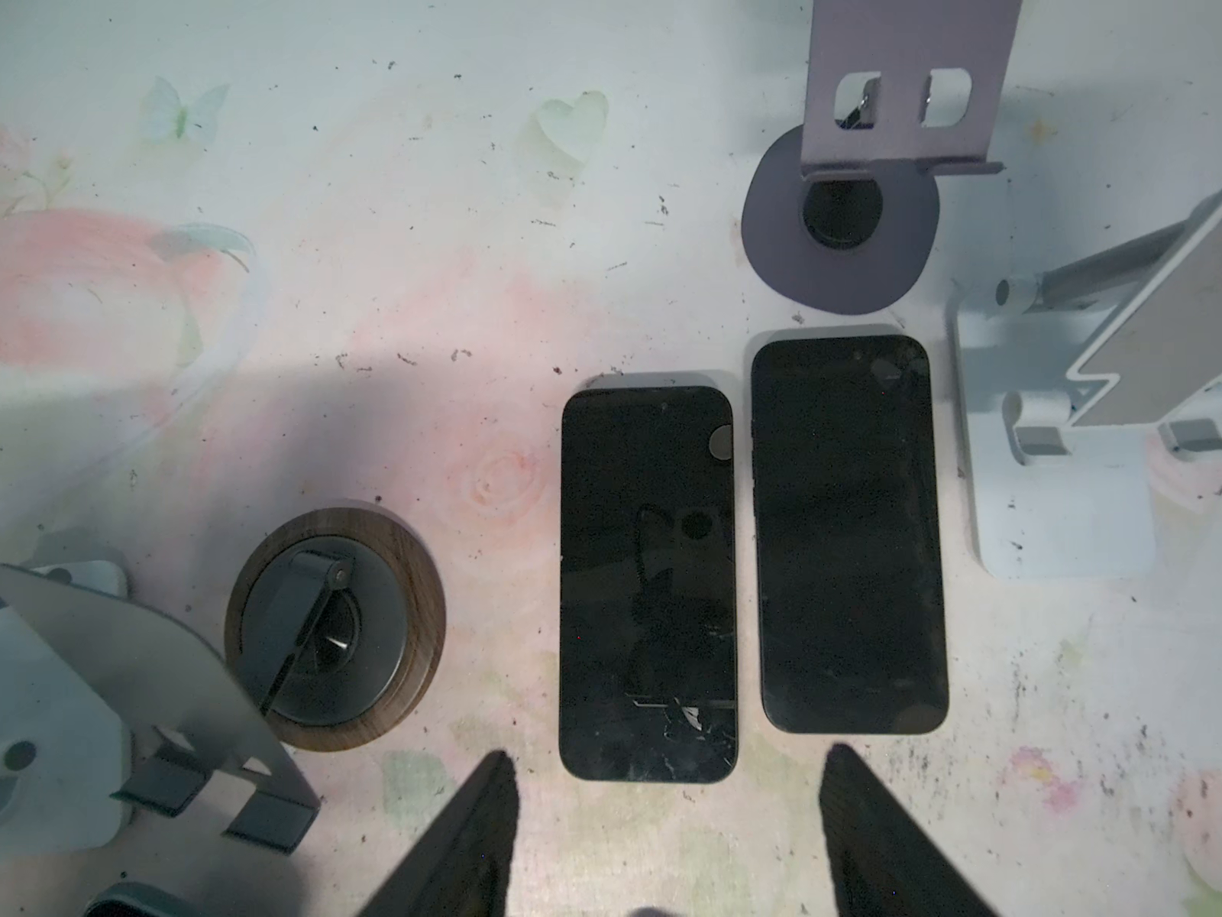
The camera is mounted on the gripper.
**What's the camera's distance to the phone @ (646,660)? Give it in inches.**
8.2

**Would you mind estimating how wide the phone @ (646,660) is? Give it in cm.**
7.2

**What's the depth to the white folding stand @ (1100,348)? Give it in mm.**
145

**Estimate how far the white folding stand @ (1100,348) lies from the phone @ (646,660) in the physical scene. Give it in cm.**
17.7

